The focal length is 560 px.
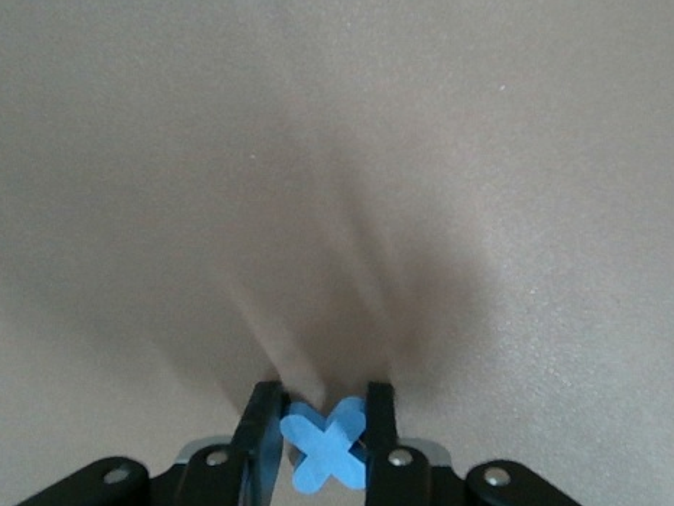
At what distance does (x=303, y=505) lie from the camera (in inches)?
6.60

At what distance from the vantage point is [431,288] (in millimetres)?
151

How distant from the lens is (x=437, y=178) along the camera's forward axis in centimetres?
14.4

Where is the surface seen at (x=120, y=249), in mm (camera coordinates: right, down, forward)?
(-58, -1, 154)

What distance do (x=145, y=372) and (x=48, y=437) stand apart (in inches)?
1.43

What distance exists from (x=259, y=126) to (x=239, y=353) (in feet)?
0.205

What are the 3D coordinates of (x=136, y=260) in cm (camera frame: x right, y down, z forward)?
(-5.4, 0.2, 15.4)

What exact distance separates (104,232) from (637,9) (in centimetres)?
14.8

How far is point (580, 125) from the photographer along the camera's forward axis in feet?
0.453

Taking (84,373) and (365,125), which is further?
(84,373)

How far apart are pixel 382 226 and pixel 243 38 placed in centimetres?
6.0

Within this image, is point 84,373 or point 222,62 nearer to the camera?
point 222,62

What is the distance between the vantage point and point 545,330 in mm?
151

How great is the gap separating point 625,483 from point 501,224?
0.276 ft

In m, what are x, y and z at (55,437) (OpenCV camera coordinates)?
(-0.081, 0.053, 0.167)

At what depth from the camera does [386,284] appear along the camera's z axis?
0.151 m

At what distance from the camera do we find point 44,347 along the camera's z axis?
16.1 centimetres

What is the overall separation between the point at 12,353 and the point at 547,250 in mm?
151

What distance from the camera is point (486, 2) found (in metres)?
0.133

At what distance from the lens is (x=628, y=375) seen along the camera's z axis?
15.2 cm
